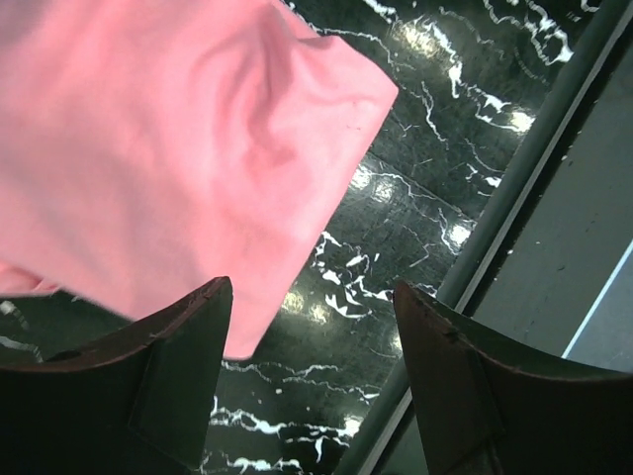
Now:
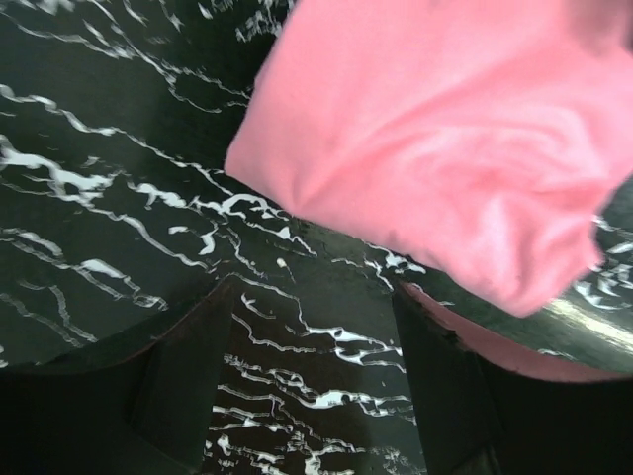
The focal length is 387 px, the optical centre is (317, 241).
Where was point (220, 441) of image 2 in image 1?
out of view
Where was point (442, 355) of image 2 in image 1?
on the gripper
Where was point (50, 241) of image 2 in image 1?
out of view
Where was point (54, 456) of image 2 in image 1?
on the gripper
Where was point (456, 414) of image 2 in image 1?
on the gripper
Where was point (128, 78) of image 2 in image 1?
out of view
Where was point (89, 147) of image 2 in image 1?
out of view
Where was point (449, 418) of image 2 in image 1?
on the gripper
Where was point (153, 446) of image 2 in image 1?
on the gripper
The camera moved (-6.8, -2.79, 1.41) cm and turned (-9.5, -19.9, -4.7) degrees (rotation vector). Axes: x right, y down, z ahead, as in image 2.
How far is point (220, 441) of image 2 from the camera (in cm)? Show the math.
Same point in image 1: out of view, so can't triangulate
Estimated depth ~ 32.2 cm
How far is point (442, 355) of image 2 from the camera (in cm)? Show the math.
Same point in image 1: it moves with the camera, so can't triangulate
Estimated depth ~ 9.6 cm
